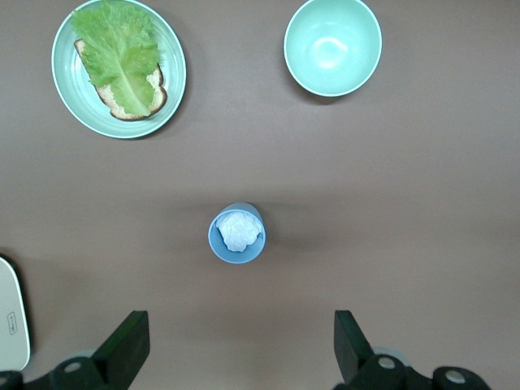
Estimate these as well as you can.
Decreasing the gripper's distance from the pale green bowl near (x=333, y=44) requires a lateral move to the right.
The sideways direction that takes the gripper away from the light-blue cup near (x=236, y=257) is right.
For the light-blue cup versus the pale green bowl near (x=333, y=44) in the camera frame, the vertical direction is down.
